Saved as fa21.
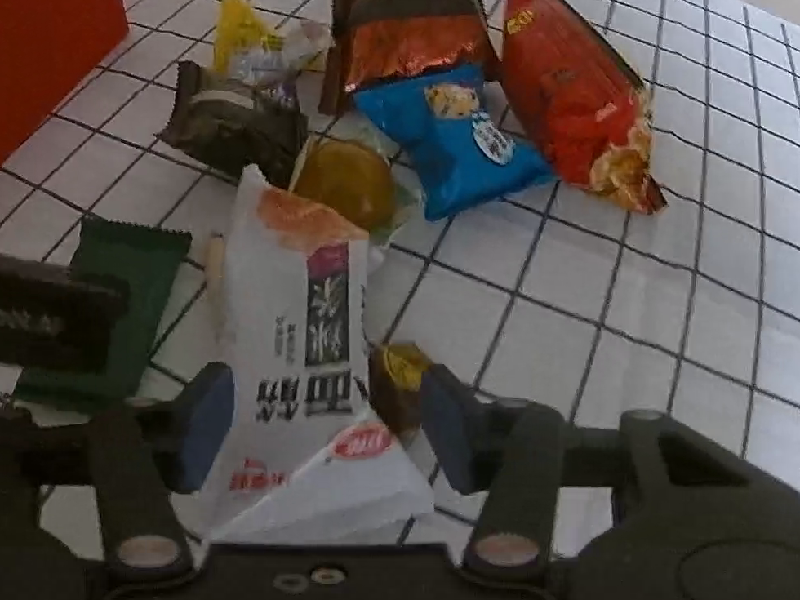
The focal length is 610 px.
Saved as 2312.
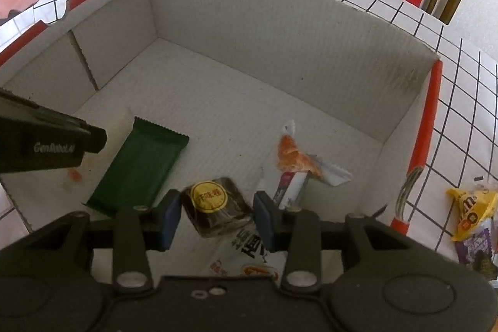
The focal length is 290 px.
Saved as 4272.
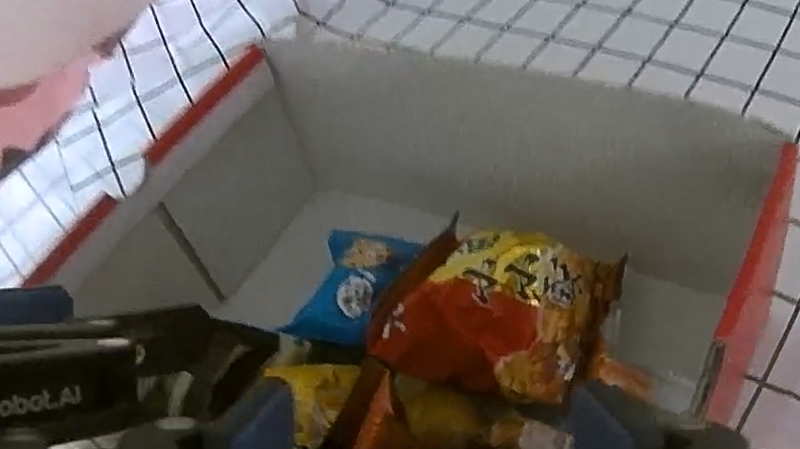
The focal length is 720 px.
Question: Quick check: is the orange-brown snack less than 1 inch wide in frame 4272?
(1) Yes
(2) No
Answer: (2)

